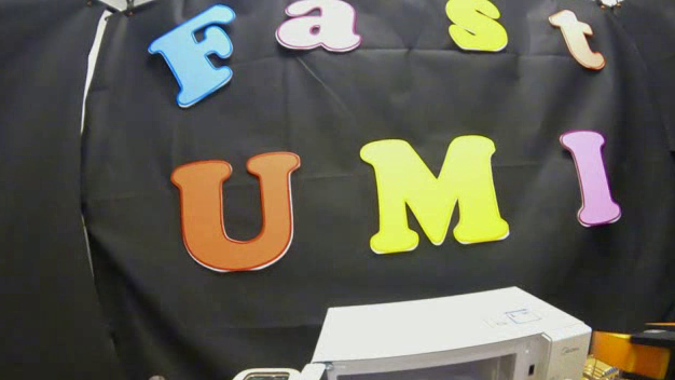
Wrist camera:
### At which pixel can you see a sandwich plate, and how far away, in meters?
I don't see any sandwich plate in this image.

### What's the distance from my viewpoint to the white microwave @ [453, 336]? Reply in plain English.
0.393 meters.

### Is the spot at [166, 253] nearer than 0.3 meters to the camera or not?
No

